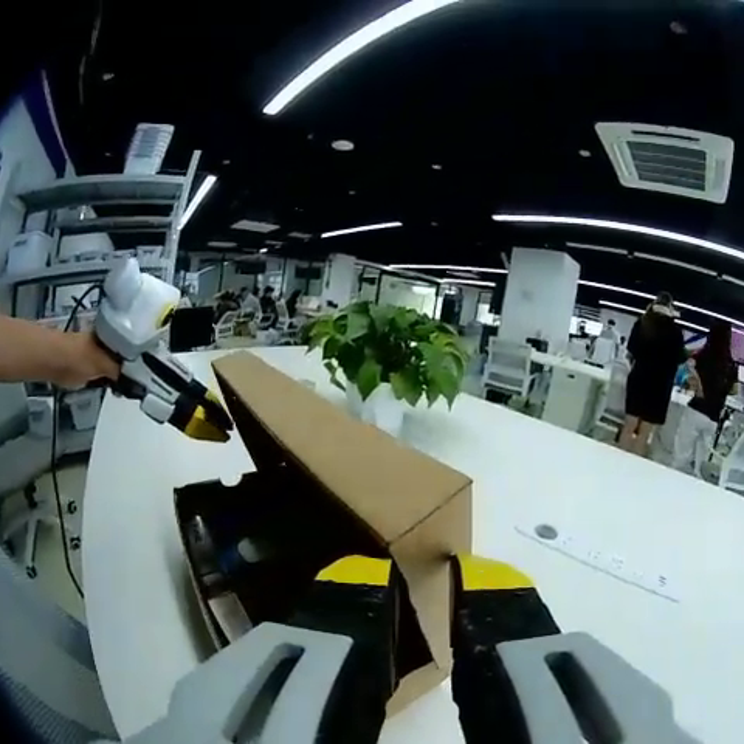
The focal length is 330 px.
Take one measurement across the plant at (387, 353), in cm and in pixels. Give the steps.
Real size: about 36.5 cm
Opposite edges: (304, 340), (463, 366)
Apparent size = sqrt((463 - 304)^2 + (366 - 340)^2) = 161 px
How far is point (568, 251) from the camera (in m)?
5.043
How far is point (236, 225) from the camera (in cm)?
470.1
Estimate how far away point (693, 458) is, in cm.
192.4
